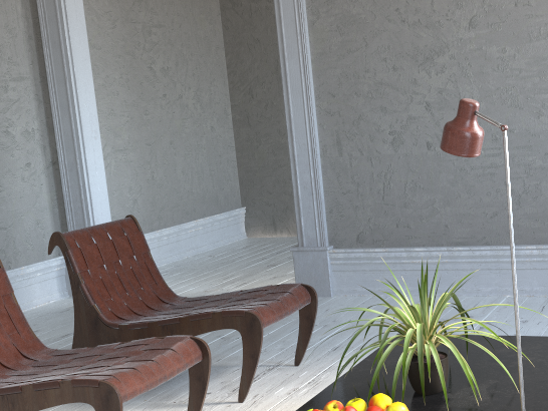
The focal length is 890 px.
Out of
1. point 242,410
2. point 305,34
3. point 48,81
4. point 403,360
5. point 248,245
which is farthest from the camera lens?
point 248,245

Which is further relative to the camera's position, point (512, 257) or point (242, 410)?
point (242, 410)

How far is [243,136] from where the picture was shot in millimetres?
8308

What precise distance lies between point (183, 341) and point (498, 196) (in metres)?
2.36

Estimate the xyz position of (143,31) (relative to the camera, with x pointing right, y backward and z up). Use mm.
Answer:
(-1018, -7251, 1371)

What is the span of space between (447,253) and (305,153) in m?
1.05

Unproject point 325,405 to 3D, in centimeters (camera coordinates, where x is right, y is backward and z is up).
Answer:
(14, -239, -54)

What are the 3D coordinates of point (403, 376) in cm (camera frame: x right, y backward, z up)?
(33, -223, -44)

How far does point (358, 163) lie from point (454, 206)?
629 millimetres

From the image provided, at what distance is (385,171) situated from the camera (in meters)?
5.15

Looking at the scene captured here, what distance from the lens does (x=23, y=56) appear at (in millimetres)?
6136

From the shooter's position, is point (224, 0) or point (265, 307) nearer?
point (265, 307)

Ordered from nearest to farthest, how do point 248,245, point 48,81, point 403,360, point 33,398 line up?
point 403,360, point 33,398, point 48,81, point 248,245

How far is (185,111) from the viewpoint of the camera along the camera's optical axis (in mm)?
7701

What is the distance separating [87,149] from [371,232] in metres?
2.12

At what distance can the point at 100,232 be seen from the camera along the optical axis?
4096 mm

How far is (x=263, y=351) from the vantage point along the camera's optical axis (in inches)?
170

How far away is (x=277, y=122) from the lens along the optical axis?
26.6 feet

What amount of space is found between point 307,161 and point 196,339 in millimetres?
2354

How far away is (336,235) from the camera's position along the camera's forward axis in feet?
17.6

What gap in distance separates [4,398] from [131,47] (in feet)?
14.9

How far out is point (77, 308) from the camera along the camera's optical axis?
391 cm

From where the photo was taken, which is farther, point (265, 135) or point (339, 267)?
point (265, 135)
